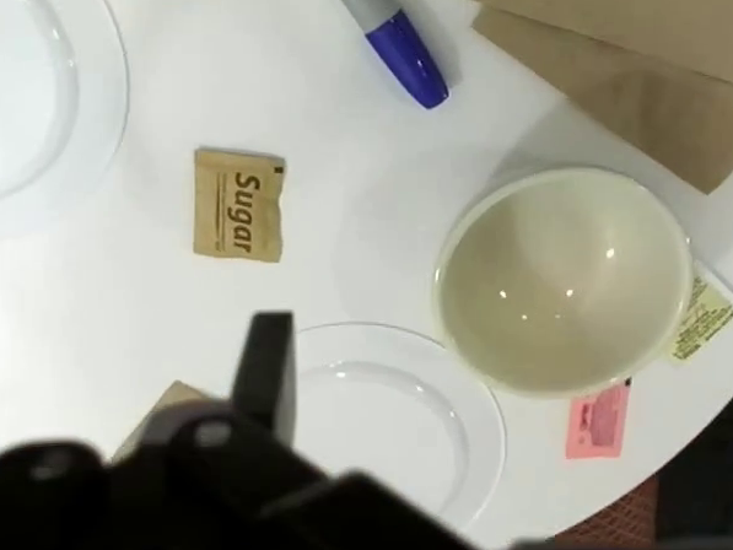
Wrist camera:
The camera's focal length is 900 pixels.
1. Of the two, the surface at column 709, row 465 and the sugar packet at column 240, row 205, which is closest to the camera?
The sugar packet at column 240, row 205.
2. Locate a bowl and estimate the distance from the camera (mm).
column 565, row 284, 516 mm
3. Which is closer to the camera if you compare the surface at column 484, row 393 and the surface at column 729, row 98?
The surface at column 729, row 98.
4. what is distance between the surface at column 405, row 273 and the surface at column 388, row 131
Measure in mm. Roughly is fine.
Approx. 86 mm.
